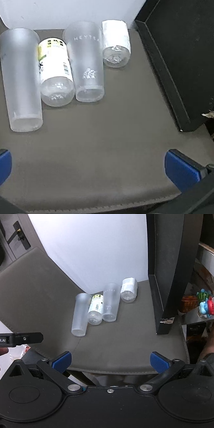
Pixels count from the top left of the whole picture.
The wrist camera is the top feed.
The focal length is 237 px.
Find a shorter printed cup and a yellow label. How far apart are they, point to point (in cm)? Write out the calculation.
Shorter printed cup: pixel (86, 61), depth ≈ 40.9 cm
Yellow label: pixel (54, 71), depth ≈ 38.8 cm
Difference in the image plane ≈ 5.6 cm
Depth difference = 40.9 − 38.8 = 2.1 cm
Straight-line distance = √(difference in the image plane² + depth difference²) = √(5.6² + 2.1²) = 6.0 cm
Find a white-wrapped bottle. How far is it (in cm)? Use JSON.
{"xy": [115, 43], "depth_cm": 44.3}
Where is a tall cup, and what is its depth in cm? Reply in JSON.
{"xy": [21, 78], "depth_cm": 36.5}
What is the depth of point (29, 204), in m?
0.301
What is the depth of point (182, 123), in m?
0.407
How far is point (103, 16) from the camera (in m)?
0.555
